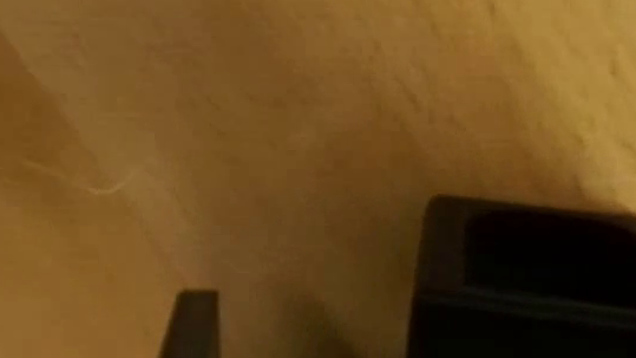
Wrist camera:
camera to point 333,128 distance pls
17cm
does the camera sit more than 30cm from point 338,308
Answer yes or no.
No
how far is point 338,308 from point 100,356 in real life
6cm
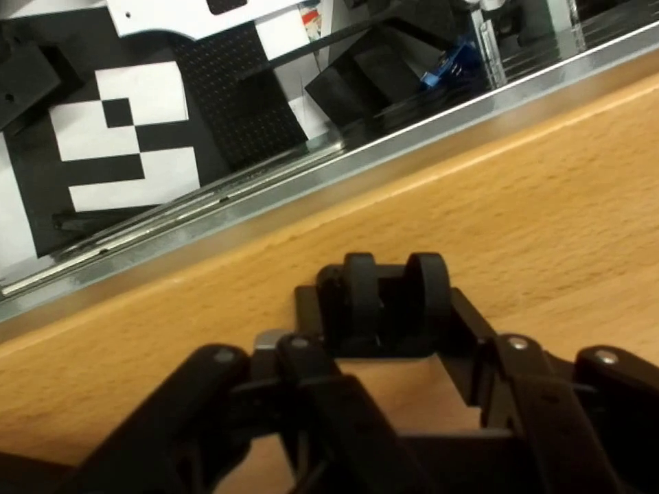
camera to point 180,184 distance pls
38cm
does the camera sit more than 12cm from point 457,398
Answer yes or no.
Yes
how far is point 596,285 from point 102,450 in real life
16cm
